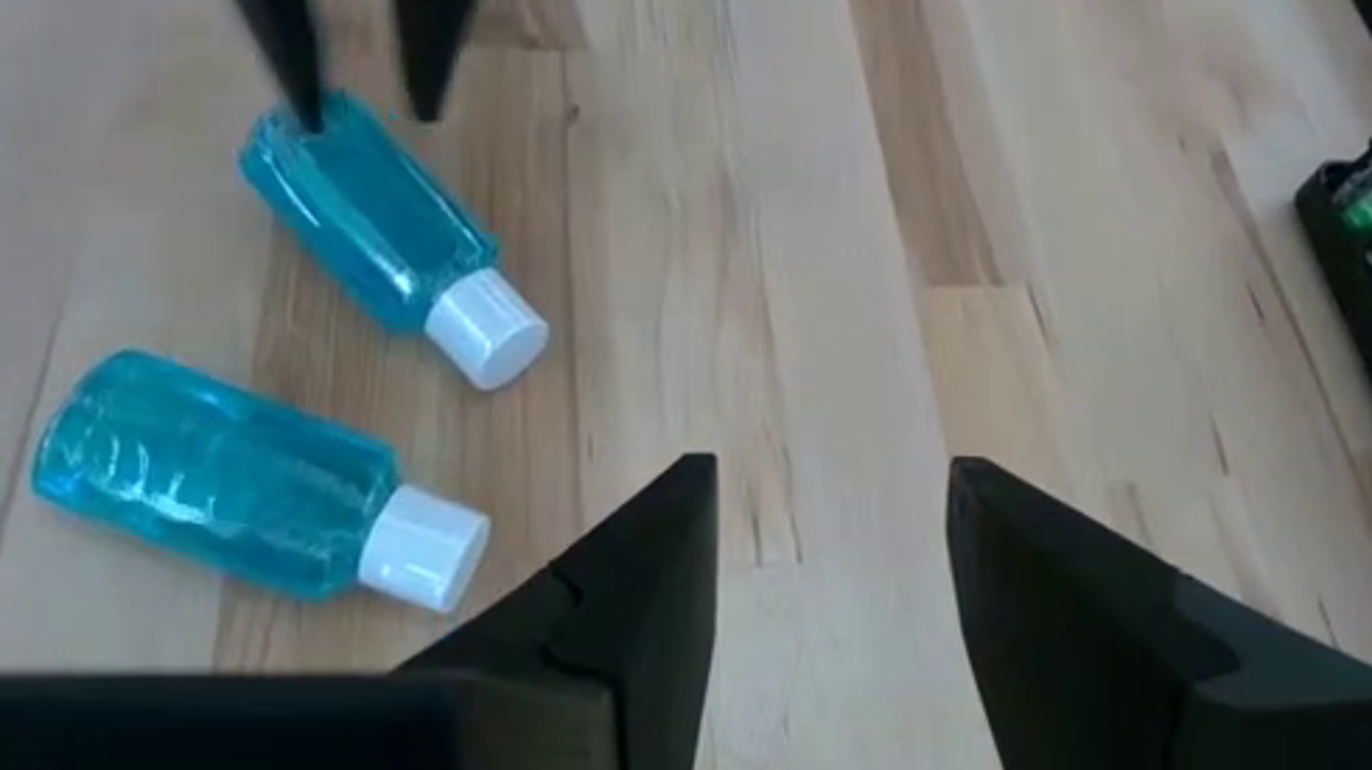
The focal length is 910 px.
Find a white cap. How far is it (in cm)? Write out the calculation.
Position in the image: (427, 539)
Edges: (374, 529), (475, 570)
Apparent size = sqrt((475 - 374)^2 + (570 - 529)^2) = 109 px
True size ≈ 2.2 cm
Distance = focal length * true size / apparent size = 910 * 2.2 / 109 = 18.4 cm
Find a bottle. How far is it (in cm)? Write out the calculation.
Position in the image: (177, 457)
Edges: (57, 412), (471, 570)
Apparent size = sqrt((471 - 57)^2 + (570 - 412)^2) = 443 px
True size ≈ 9.2 cm
Distance = focal length * true size / apparent size = 910 * 9.2 / 443 = 18.9 cm
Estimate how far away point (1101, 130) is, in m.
0.313
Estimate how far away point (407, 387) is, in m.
0.224
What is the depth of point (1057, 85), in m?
0.319
